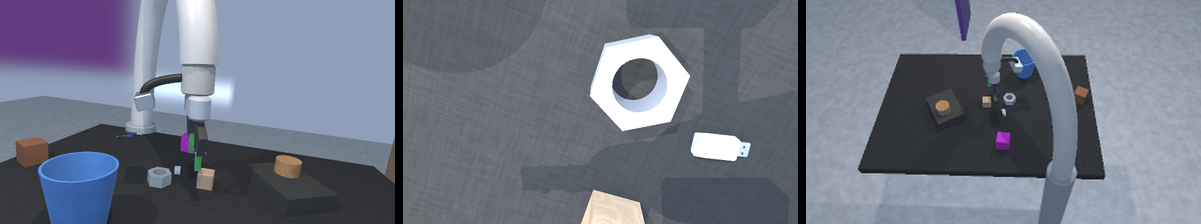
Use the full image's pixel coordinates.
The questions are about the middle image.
measured depth of the nut at (652, 103) = 130 mm
depth at the block at (612, 218) = 142 mm
estimated depth of the plug at (718, 147) = 145 mm
point (640, 32) distance from viewpoint = 134 mm
point (594, 88) distance from viewpoint = 121 mm
